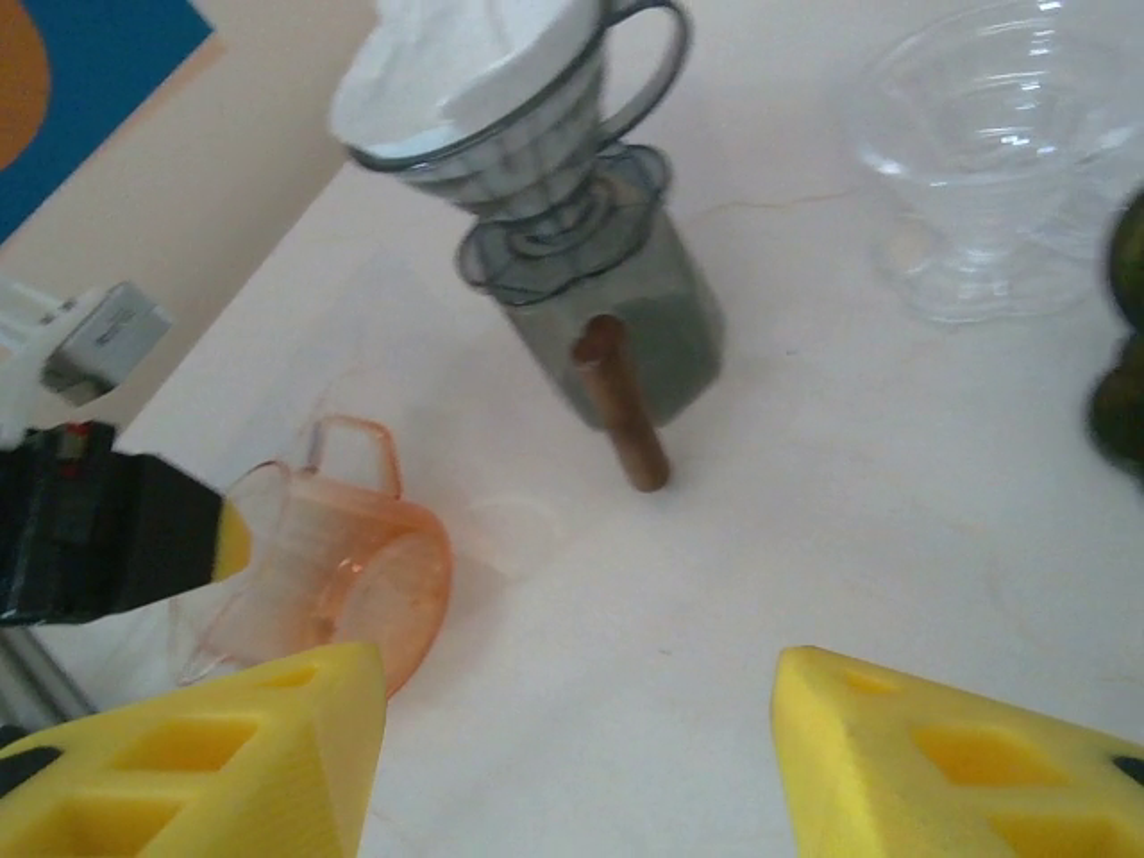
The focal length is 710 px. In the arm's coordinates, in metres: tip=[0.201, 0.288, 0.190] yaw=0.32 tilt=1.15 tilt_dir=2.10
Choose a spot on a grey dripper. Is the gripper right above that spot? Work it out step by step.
Grey dripper: at (519, 126)
Spot straight below the gripper: (801, 836)
Error right in the picture ≈ -0.025 m
Error up in the picture ≈ 0.170 m
Picture right, in the arm's axes = (cos(yaw), sin(yaw)) = (cos(0.32), sin(0.32)) = (0.949, 0.315)
Picture up, in the arm's axes = (-sin(yaw), cos(yaw)) = (-0.315, 0.949)
Move = error right × picture right + error up × picture up = -0.025 × (0.949, 0.315) + 0.170 × (-0.315, 0.949) = (-0.077, 0.153) m
New position = tip + move = (0.201, 0.288) + (-0.077, 0.153) = (0.124, 0.441) m
Distance to move = √((-0.077)² + 0.153²) = 0.171 m
Lined up (within 0.02 m)? 0.171 ≥ 0.02, so no
